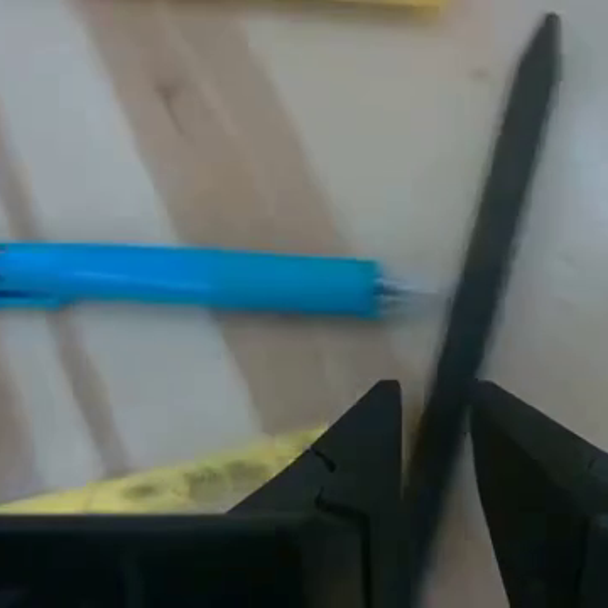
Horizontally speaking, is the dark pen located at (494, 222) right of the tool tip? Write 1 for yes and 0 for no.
1
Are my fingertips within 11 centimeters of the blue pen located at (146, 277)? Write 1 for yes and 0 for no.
1
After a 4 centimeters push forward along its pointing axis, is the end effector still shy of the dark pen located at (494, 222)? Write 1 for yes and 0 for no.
0
